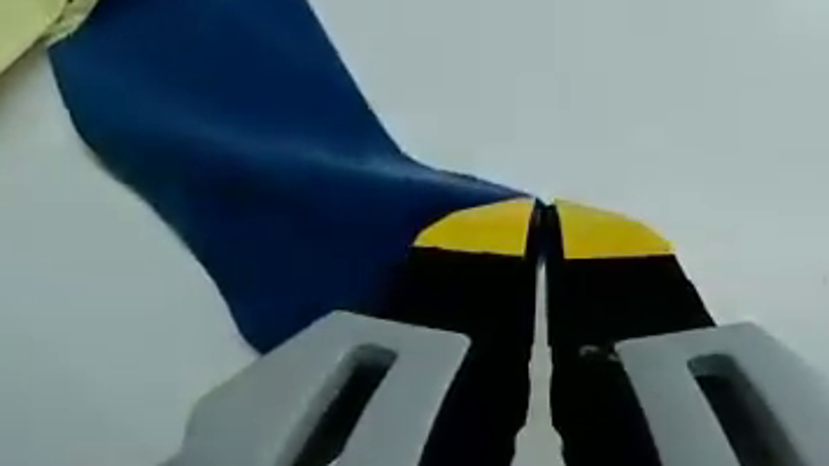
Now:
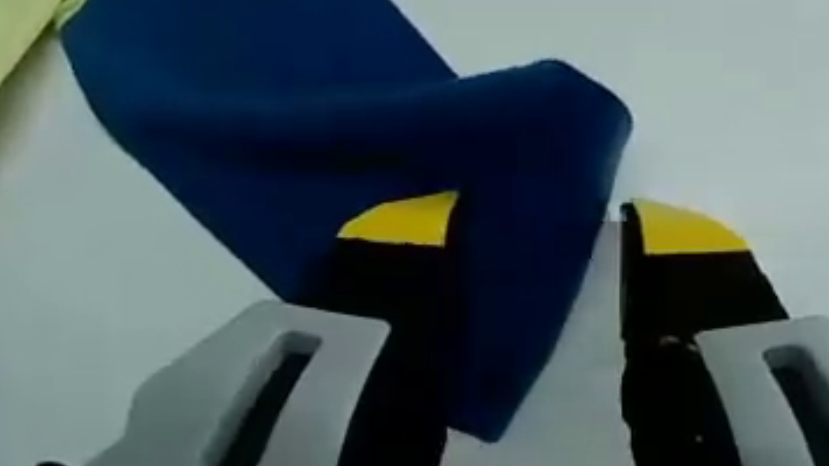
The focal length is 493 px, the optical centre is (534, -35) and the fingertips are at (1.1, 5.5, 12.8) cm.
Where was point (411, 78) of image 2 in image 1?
[365, 154]
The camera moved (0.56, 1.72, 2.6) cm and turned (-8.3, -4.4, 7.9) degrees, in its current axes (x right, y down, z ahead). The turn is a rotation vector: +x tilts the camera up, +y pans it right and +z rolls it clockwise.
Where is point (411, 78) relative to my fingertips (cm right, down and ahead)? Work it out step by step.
Same point in image 1: (365, 154)
Lens distortion: too large to triangulate
Estimated depth ≈ 14.2 cm
Right of the camera ≈ -3.7 cm
Down from the camera ≈ 3.4 cm
Offset = (right, down, depth) - fingertips = (-3.7, 3.4, 14.2) - (1.1, 5.5, 12.8) = (-4.8, -2.1, 1.4) cm
Would closing now pinch that exact spot? no
